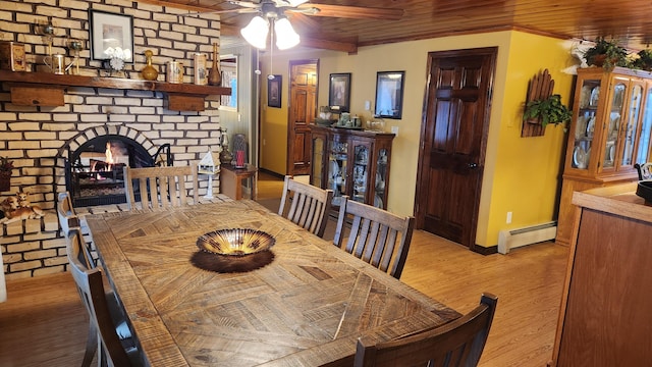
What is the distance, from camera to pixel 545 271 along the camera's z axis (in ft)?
13.2

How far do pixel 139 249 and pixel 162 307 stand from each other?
0.62m

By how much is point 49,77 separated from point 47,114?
0.38m

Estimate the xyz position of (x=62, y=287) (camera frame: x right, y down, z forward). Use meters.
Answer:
(-1.93, 0.77, 3.28)

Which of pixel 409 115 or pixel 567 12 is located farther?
pixel 409 115

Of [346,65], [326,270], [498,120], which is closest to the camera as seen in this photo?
[326,270]

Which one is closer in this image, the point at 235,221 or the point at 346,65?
the point at 235,221

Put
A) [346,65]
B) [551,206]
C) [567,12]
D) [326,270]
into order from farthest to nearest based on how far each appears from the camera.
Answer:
[346,65]
[551,206]
[567,12]
[326,270]

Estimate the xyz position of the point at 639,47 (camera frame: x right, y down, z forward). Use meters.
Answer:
(3.54, -1.54, 5.05)

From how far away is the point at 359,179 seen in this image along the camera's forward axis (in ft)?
17.5

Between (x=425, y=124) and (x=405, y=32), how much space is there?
3.27 feet

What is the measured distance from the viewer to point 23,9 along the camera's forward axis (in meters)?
3.32

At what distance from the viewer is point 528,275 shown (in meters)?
3.91

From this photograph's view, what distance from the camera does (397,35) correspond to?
4863 mm

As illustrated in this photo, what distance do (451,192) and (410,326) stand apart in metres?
3.51

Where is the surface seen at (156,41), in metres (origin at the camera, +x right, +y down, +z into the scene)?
(-1.47, -1.23, 3.88)

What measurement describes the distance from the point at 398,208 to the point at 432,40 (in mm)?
1935

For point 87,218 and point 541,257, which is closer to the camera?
point 87,218

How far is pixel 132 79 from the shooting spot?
379 centimetres

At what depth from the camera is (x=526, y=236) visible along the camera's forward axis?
15.1 feet

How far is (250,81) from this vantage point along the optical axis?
21.8ft

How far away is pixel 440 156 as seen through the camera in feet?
15.7

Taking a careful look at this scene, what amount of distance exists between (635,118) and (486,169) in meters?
1.95
